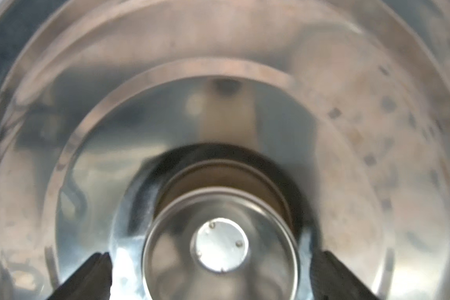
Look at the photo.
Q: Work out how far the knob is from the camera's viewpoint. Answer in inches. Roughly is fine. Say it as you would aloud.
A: four inches
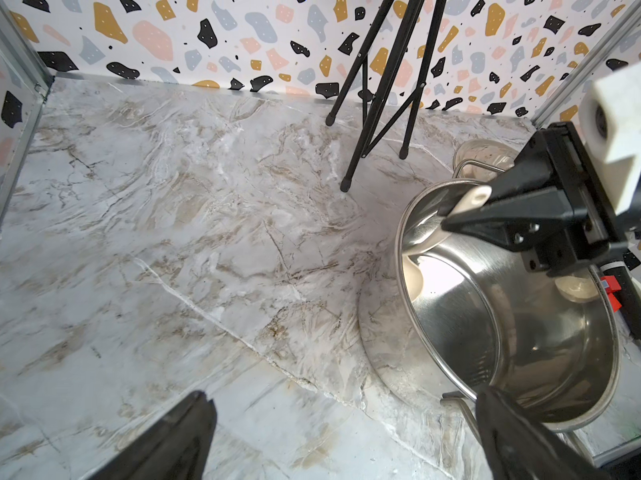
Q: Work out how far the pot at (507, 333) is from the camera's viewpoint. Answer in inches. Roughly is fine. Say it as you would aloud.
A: seventeen inches
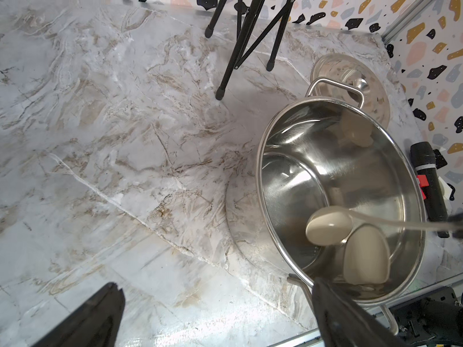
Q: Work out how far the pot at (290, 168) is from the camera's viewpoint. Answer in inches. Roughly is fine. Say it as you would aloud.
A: seventeen inches
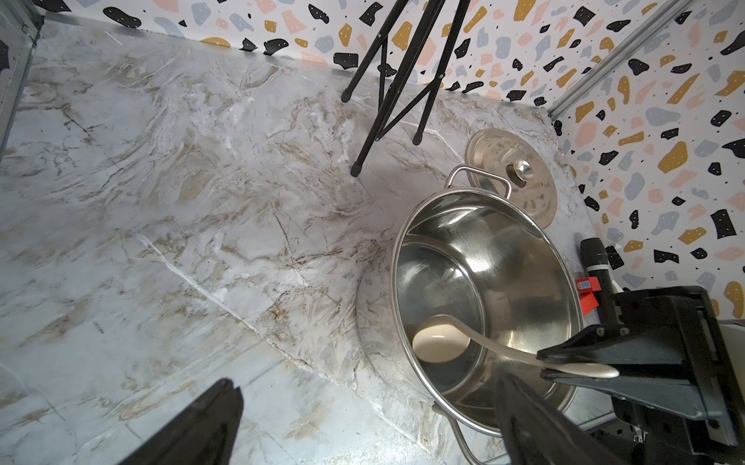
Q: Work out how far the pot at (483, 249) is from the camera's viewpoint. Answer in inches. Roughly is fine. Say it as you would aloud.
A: seventeen inches
